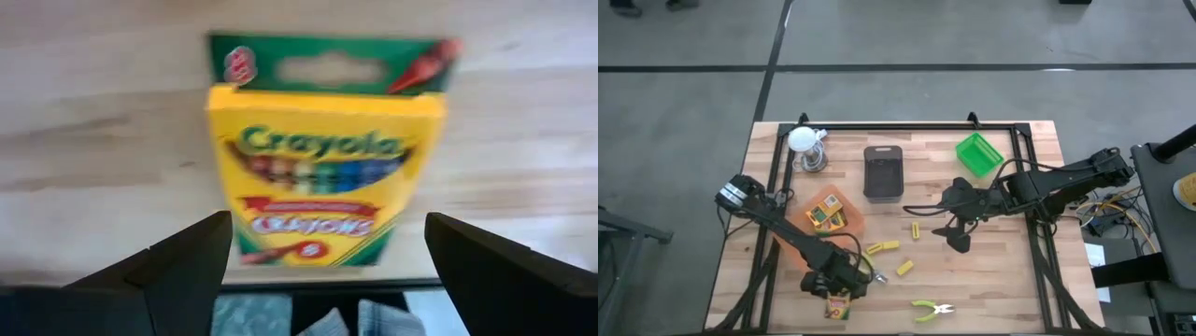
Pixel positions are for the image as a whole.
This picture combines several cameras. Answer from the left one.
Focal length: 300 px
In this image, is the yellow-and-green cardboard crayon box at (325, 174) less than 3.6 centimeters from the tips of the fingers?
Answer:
Yes
